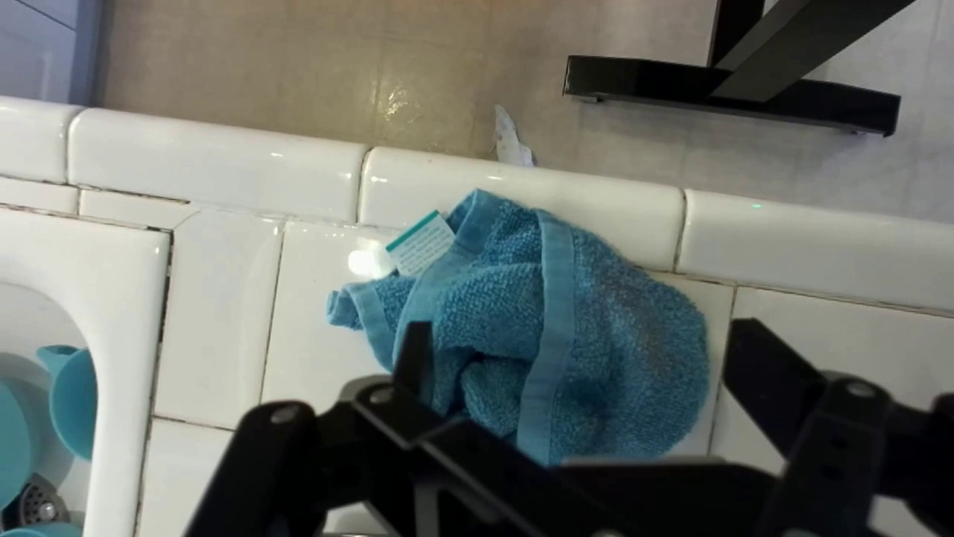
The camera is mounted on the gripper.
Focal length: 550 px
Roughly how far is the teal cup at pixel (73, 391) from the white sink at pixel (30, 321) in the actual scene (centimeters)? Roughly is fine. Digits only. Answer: 11
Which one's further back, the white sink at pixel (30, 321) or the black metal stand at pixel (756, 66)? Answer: black metal stand
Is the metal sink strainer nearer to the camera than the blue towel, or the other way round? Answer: blue towel
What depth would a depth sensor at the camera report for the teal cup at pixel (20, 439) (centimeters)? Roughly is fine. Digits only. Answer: 46
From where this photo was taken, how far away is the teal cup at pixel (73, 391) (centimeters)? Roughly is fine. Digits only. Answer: 43
